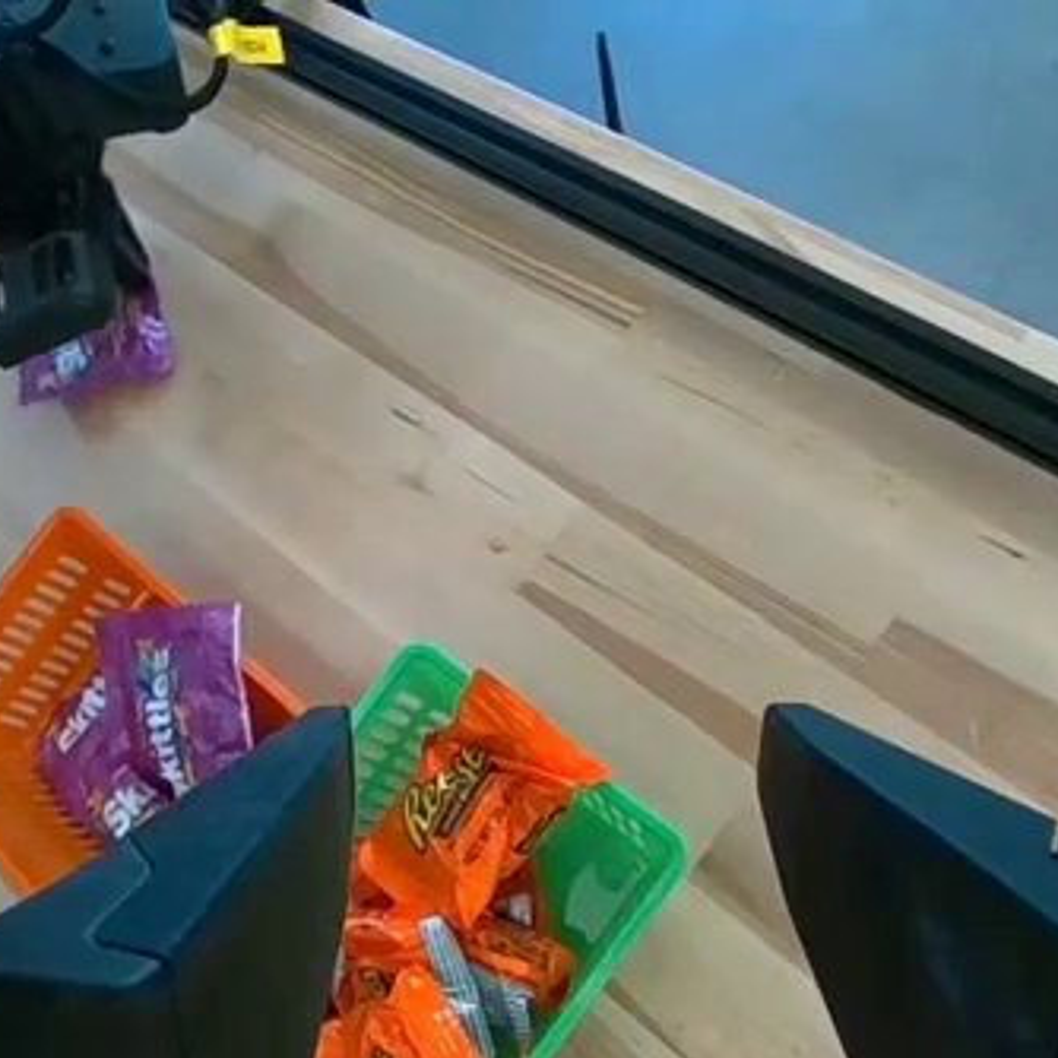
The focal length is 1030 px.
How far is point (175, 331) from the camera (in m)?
0.482
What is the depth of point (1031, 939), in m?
0.063
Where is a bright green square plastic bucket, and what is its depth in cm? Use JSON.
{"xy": [609, 856], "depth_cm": 34.2}
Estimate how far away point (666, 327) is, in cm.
40.7
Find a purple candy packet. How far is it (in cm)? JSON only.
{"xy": [166, 644], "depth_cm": 36.9}
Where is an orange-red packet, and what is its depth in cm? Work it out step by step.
Location: (505, 771)
Opposite edges: (418, 765), (527, 857)
Size in pixels = √((527 − 418)² + (857 − 765)²) = 143 px
True size ≈ 4.5 cm
Distance = focal length × true size ÷ size in pixels = 1030 × 4.5 ÷ 143 = 32.4 cm
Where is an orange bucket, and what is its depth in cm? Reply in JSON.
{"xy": [11, 666], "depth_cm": 41.5}
